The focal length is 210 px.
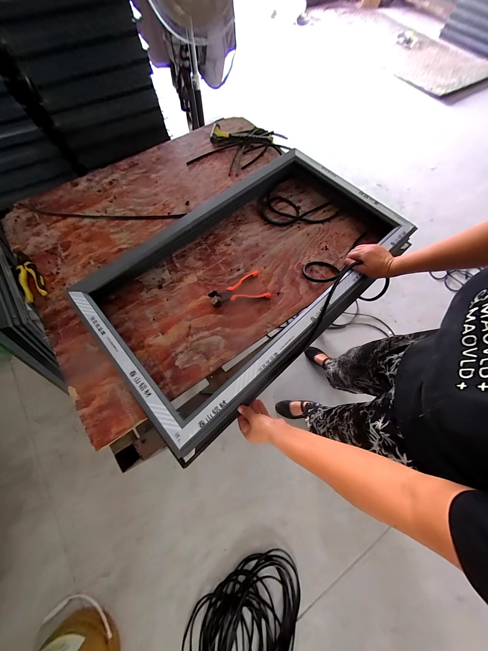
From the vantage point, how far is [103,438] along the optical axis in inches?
19.62

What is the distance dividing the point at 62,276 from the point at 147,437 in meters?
0.540

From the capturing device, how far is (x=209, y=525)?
1.011 m

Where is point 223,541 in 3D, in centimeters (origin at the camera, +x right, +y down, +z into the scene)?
(-9.4, 100.4, 99.6)

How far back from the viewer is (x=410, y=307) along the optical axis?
55.13 inches

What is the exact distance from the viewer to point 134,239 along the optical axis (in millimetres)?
706

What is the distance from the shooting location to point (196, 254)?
68.8 cm

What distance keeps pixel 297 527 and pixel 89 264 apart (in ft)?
4.601

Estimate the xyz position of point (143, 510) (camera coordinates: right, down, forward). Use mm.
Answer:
(-473, 872, 1011)

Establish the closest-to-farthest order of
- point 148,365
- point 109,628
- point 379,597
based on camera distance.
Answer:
point 148,365 → point 109,628 → point 379,597

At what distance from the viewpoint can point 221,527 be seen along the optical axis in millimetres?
1014

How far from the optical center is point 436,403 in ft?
0.764

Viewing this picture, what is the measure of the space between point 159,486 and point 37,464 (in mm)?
634

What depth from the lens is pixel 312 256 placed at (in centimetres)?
69.3

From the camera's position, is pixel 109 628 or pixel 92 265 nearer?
pixel 92 265

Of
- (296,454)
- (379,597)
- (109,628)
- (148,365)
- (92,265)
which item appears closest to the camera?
(296,454)

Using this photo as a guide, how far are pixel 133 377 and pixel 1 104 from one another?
127.2 centimetres

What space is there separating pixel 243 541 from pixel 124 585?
0.536 metres

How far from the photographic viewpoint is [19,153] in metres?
1.017

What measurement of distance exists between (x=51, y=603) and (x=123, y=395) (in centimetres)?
118.1

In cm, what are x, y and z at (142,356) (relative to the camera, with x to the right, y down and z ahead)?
(-26.7, 8.2, 56.4)

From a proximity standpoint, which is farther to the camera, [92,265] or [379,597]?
[379,597]
